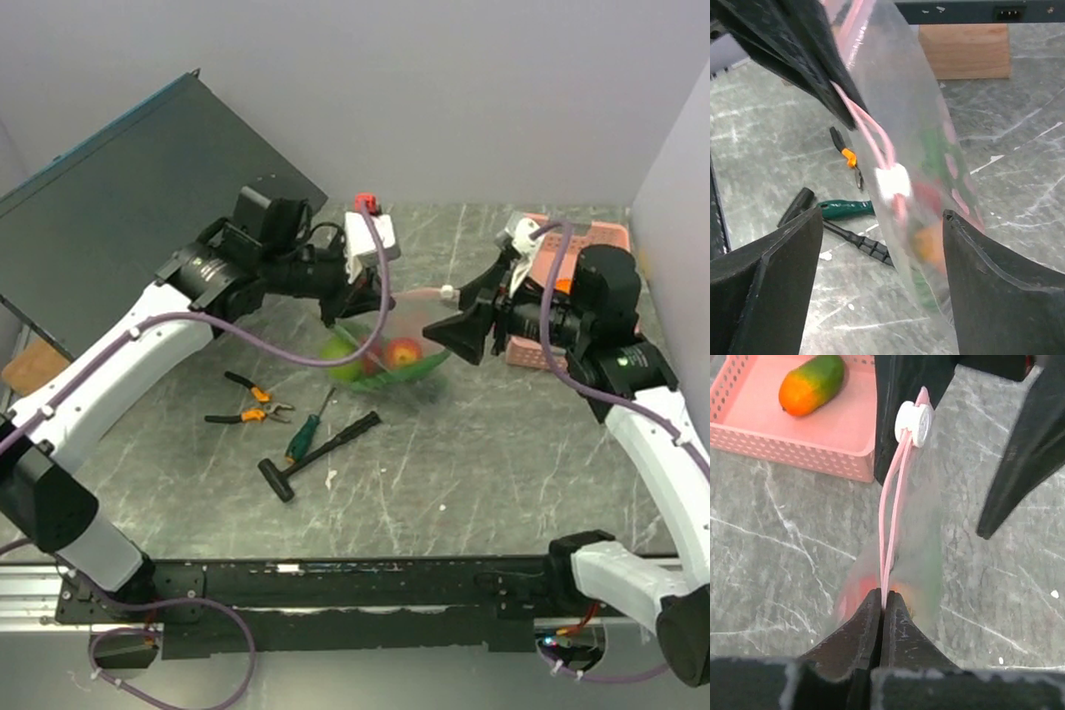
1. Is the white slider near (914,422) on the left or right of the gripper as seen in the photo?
Right.
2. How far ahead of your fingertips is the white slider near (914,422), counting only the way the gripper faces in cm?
5.9 cm.
